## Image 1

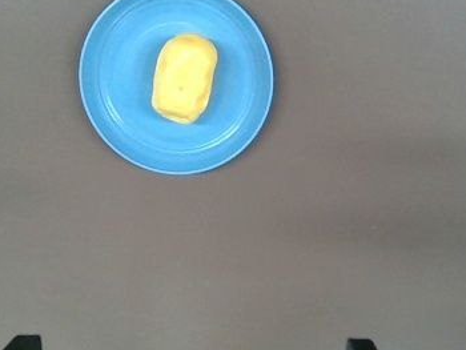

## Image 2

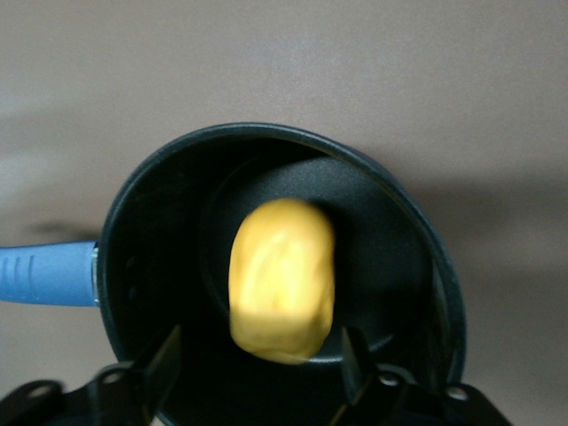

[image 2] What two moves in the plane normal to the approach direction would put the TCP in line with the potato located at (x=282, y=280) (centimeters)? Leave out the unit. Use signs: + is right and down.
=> 0.9, -2.9
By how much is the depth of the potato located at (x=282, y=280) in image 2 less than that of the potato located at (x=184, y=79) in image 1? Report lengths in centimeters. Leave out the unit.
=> 33.8
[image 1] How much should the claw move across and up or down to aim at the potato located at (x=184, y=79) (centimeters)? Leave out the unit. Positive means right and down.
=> -3.4, -10.0
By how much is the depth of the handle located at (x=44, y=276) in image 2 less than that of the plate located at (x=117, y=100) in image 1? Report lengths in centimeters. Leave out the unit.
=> 37.1
